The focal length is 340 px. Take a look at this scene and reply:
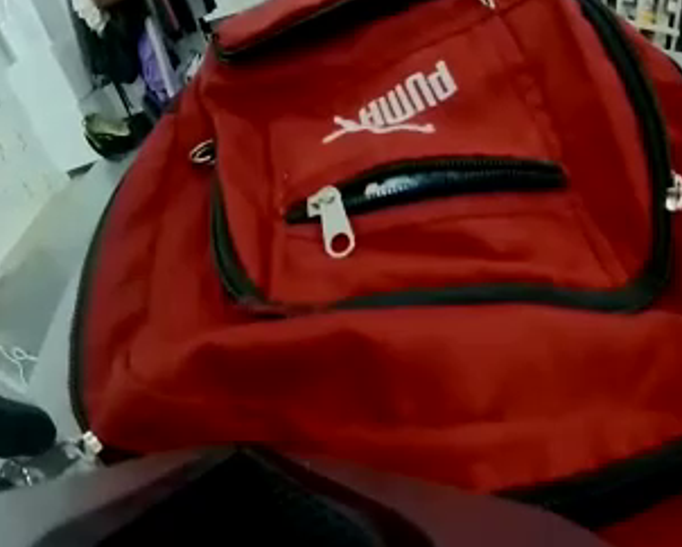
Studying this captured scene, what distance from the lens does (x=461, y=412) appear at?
0.10 metres

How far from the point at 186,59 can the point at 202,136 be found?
2454 mm

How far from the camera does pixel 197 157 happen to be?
0.714 feet

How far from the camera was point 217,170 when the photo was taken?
0.18m

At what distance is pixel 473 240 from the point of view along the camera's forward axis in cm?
14.4

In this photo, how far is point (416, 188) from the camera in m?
0.16

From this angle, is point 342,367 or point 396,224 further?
point 396,224

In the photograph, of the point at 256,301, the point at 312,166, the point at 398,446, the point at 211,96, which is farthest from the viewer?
the point at 211,96

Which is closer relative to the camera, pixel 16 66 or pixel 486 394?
pixel 486 394

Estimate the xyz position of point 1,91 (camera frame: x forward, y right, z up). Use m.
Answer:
(1.605, -2.505, 1.490)

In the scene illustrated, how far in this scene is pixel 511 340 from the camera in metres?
0.11

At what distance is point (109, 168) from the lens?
2.09 metres

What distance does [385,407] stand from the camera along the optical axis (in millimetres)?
99

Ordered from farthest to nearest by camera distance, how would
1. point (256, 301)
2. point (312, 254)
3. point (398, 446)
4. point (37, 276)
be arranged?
1. point (37, 276)
2. point (312, 254)
3. point (256, 301)
4. point (398, 446)

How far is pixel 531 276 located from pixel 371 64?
0.15m

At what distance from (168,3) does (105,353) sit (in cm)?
255.6

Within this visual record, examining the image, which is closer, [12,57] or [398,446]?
[398,446]

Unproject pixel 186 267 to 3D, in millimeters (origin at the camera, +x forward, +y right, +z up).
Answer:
(151, -73, 3)

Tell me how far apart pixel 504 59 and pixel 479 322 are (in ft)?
0.48

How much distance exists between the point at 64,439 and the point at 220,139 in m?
0.19

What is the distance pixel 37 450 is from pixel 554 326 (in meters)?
0.20

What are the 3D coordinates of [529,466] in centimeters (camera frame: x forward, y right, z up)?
(8.4, 5.3, -5.0)

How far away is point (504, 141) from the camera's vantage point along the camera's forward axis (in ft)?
0.54
